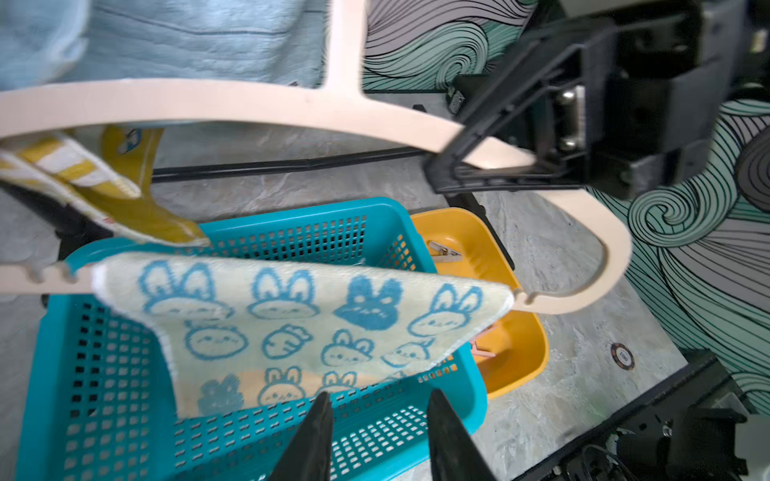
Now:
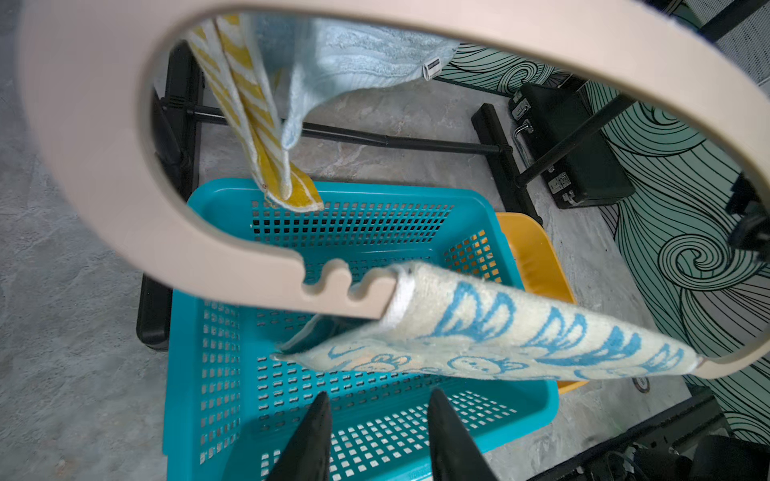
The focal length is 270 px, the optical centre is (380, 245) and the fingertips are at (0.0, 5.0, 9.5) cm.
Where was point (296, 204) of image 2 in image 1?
[175, 240]
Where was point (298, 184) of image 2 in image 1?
[176, 226]
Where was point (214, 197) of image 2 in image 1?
[99, 254]
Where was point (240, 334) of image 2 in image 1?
[148, 393]
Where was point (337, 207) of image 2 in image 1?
[252, 240]
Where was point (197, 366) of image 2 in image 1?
[58, 436]
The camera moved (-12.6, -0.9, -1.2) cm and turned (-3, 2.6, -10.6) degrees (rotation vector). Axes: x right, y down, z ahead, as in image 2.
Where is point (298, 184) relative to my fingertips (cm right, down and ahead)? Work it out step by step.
Same point in image 1: (176, 226)
Lens distortion: small
Without the rotation = (176, 226) rotated by (3, -2.6, 10.6) degrees = (163, 171)
Parallax in x = 163 - 298 = -135 px
Pixels from centre = 163 - 380 = -217 px
Depth = (focal length * move right - pixels from centre * move ahead) / parallax = (270 * (-12.6) - (-217) * (-1.2)) / (-135) = (-3402 - 260.4) / (-135) = -3662.4 / (-135) = 27.1 cm
Right of the camera ≈ -8.2 cm
Down from the camera ≈ -5.7 cm
Offset = (right, down, depth) - fingertips = (-8.2, -5.7, 27.1) - (0.0, 5.0, 9.5) = (-8.2, -10.7, 17.6) cm
Between the fingers? no
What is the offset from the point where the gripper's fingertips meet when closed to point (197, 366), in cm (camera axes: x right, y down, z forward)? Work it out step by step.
Same point in image 1: (58, 436)
Lens distortion: small
Without the rotation = (58, 436) rotated by (3, -2.6, 10.6) degrees = (7, 362)
Parallax in x = 7 - 197 = -190 px
Pixels from centre = 7 - 380 = -373 px
Depth = (focal length * move right - pixels from centre * move ahead) / parallax = (270 * (-12.6) - (-373) * (-1.2)) / (-190) = (-3402 - 447.6) / (-190) = -3849.6 / (-190) = 20.3 cm
Right of the camera ≈ -13.7 cm
Down from the camera ≈ 8.5 cm
Offset = (right, down, depth) - fingertips = (-13.7, 8.5, 20.3) - (0.0, 5.0, 9.5) = (-13.7, 3.5, 10.8) cm
Between the fingers? no
